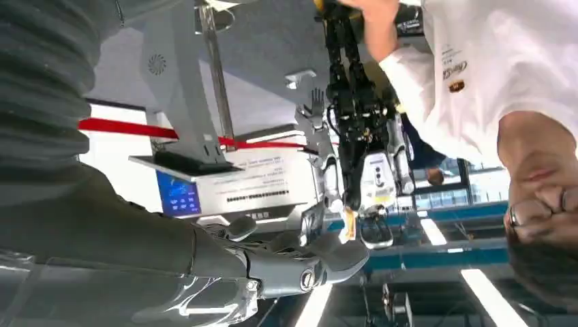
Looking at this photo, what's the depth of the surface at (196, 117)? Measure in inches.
51.8
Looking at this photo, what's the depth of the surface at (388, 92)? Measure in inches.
86.2
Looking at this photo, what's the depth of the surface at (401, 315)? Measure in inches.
77.7
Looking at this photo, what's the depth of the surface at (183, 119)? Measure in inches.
50.0
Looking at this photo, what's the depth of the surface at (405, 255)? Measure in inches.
159.7
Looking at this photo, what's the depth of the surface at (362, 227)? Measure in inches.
83.7
